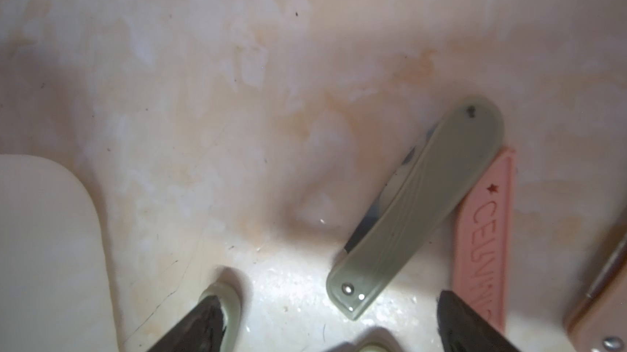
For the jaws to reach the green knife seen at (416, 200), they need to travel 4cm to the right, 3cm up and 3cm forward.
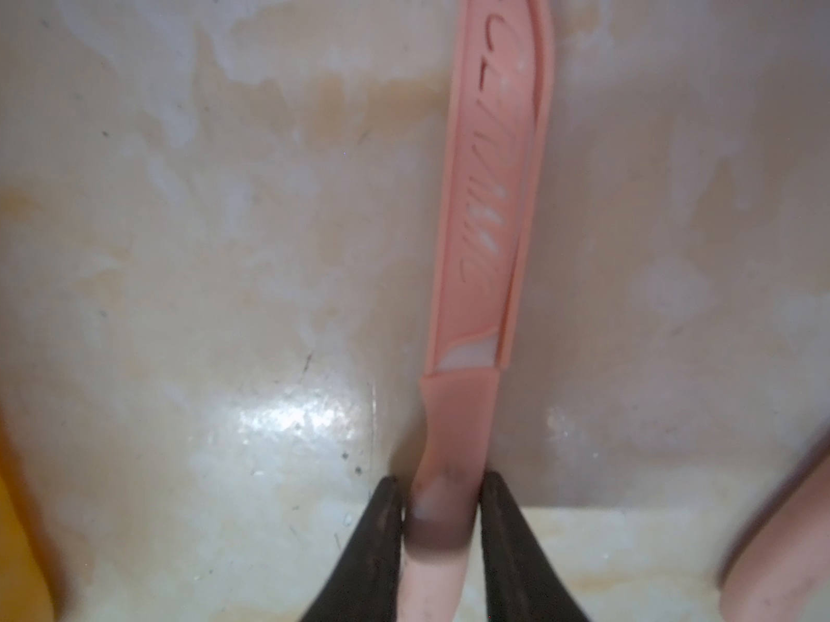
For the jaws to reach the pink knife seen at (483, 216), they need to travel 1cm to the right, 7cm up and 1cm forward.
